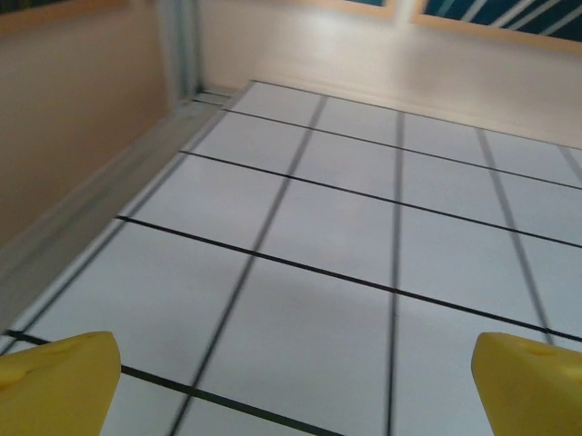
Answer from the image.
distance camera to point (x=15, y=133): 27 cm
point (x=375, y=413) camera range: 18 cm
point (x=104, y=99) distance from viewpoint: 35 cm
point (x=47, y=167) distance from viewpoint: 30 cm
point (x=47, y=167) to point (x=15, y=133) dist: 4 cm
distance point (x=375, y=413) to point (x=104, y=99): 36 cm
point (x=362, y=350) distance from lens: 21 cm
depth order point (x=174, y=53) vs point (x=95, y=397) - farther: point (x=174, y=53)
